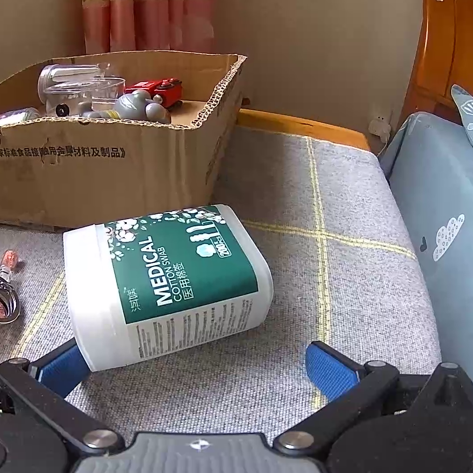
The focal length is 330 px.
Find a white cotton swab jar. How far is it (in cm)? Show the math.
Position in the image: (155, 284)
Edges: (68, 303), (267, 264)
Apparent size = √((267 - 68)² + (303 - 264)²) = 203 px
True size ≈ 8.0 cm
Distance from the camera = focal length × true size / apparent size = 330 × 8.0 / 203 = 13.0 cm
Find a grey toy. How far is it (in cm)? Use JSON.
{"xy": [137, 105], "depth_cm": 22.0}
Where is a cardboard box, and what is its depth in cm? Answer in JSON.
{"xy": [68, 172], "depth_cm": 16.9}
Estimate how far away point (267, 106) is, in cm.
119.2
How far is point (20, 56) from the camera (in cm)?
44.9
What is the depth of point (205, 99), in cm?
35.2
